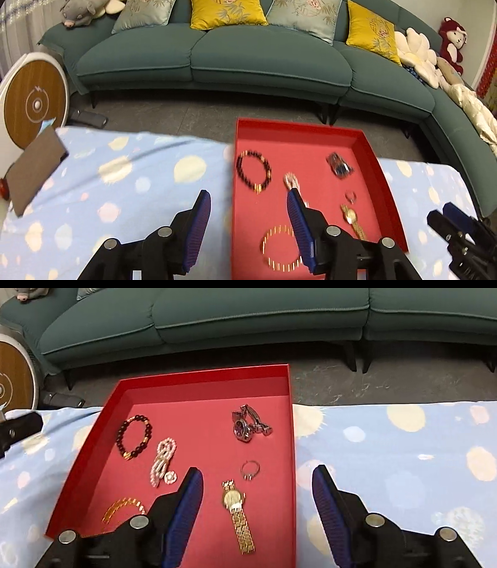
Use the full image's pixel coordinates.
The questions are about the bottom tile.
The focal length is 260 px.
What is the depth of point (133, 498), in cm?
25.1
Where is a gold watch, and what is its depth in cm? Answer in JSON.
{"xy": [238, 516], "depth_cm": 22.2}
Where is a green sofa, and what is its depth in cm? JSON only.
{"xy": [256, 297], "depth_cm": 72.7}
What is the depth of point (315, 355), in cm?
104.9
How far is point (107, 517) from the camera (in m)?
0.233
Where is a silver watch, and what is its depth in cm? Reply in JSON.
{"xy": [250, 423], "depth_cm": 30.8}
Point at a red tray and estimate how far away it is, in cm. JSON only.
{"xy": [87, 466], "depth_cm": 25.3}
